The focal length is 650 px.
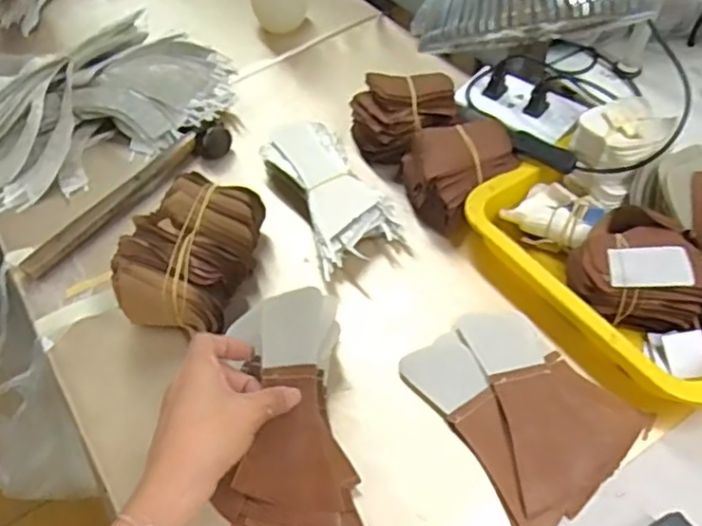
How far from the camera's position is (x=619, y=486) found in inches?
17.70

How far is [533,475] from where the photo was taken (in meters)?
0.45

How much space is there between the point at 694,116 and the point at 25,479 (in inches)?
30.13

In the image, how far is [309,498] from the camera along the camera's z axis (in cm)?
44.9

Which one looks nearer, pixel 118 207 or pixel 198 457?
pixel 198 457

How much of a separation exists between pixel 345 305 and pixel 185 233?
14.9 centimetres

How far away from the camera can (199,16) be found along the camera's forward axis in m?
0.89

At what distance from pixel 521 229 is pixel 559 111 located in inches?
6.05

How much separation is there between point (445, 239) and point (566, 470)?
0.23 metres

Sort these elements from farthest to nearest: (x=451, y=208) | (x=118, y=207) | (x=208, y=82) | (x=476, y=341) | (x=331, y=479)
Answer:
1. (x=208, y=82)
2. (x=118, y=207)
3. (x=451, y=208)
4. (x=476, y=341)
5. (x=331, y=479)

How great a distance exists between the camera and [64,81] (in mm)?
693

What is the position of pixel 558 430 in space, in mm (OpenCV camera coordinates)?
(149, 121, 470)

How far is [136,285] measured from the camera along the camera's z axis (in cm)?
51.3

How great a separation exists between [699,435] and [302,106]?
52.1 centimetres

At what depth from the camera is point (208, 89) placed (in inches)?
28.32

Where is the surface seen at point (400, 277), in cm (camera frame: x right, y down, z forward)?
(4.4, 1.3, 58.5)

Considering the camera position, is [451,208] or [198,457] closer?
[198,457]

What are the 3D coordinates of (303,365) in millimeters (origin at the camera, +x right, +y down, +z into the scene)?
(-35, 75, 480)

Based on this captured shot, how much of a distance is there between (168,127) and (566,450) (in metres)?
0.51

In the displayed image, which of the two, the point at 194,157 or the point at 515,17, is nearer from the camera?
the point at 515,17

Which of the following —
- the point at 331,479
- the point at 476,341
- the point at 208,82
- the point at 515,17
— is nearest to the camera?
the point at 515,17

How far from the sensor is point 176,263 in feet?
1.73

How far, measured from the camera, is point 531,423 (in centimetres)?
47.2
